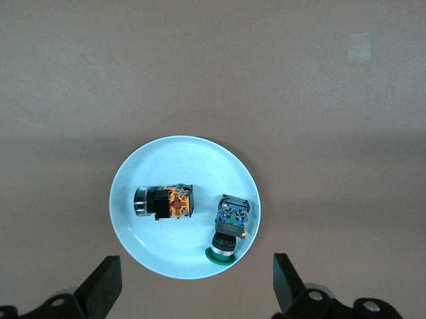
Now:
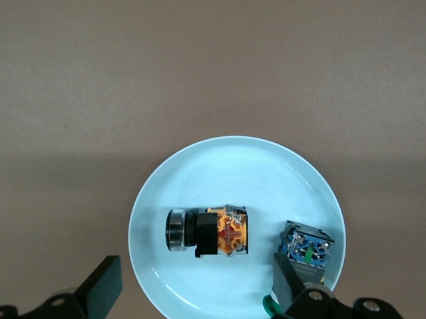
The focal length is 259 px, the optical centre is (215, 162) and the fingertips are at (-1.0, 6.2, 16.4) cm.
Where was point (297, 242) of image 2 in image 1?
[225, 209]
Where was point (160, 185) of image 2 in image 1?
[130, 170]
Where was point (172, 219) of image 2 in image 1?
[138, 194]
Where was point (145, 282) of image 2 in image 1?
[123, 238]
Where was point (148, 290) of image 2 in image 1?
[125, 244]
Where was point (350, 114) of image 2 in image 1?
[266, 118]
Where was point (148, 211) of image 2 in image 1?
[123, 188]
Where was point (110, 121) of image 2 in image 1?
[92, 124]
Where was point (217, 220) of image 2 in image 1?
[168, 195]
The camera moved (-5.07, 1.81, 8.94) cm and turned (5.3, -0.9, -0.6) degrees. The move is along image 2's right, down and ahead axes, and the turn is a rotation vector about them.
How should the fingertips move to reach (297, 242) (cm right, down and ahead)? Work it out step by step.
In image 1: (225, 209)
Lens distortion: small
Corrected for the turn = (225, 209) rotated by (-5.3, 0.9, 0.6) degrees = (229, 234)
Disparity in x = 229 − 297 = -68 px
Pixels from centre = 229 − 215 = 14 px
Depth = (focal length × move right − pixels from centre × move ahead) ÷ disparity = (259 × (-5.07) − 14 × 8.94) ÷ (-68) = (-1313.13 − 125.16) ÷ (-68) = -1438.29 ÷ (-68) = 21.2 cm
Right of the camera = (x − centre x) × depth ÷ focal length = (297 − 215) × 21.2 ÷ 259 = 6.7 cm
Down from the camera = (y − centre y) × depth ÷ focal length = (242 − 162) × 21.2 ÷ 259 = 6.5 cm
Offset = (right, down, depth) − fingertips = (6.7, 6.5, 21.2) − (-1.0, 6.2, 16.4) = (7.7, 0.3, 4.8) cm
Between the fingers? no
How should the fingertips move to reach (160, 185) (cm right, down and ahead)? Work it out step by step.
In image 1: (130, 170)
Lens distortion: small
Corrected for the turn = (130, 170) rotated by (-5.3, 0.9, 0.6) degrees = (134, 193)
Disparity in x = 134 − 160 = -26 px
Pixels from centre = 134 − 215 = -81 px
Depth = (focal length × move right − pixels from centre × move ahead) ÷ disparity = (259 × (-5.07) − (-81) × 8.94) ÷ (-26) = (-1313.13 − (-724.14)) ÷ (-26) = -588.99 ÷ (-26) = 22.7 cm
Right of the camera = (x − centre x) × depth ÷ focal length = (160 − 215) × 22.7 ÷ 259 = -4.8 cm
Down from the camera = (y − centre y) × depth ÷ focal length = (185 − 162) × 22.7 ÷ 259 = 2.0 cm
Offset = (right, down, depth) − fingertips = (-4.8, 2.0, 22.7) − (-1.0, 6.2, 16.4) = (-3.8, -4.2, 6.3) cm
Between the fingers? no
